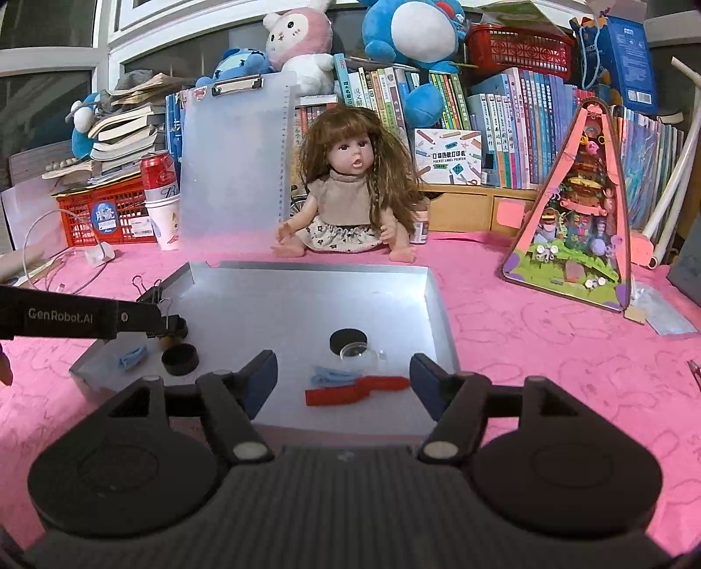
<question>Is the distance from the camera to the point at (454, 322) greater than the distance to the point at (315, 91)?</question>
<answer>no</answer>
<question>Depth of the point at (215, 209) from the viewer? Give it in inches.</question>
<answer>approximately 20.9 inches</answer>
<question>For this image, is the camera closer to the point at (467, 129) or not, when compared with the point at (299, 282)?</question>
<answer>no</answer>
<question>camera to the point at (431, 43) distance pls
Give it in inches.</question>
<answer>approximately 19.0 inches</answer>
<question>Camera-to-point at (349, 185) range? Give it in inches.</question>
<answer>approximately 18.8 inches</answer>
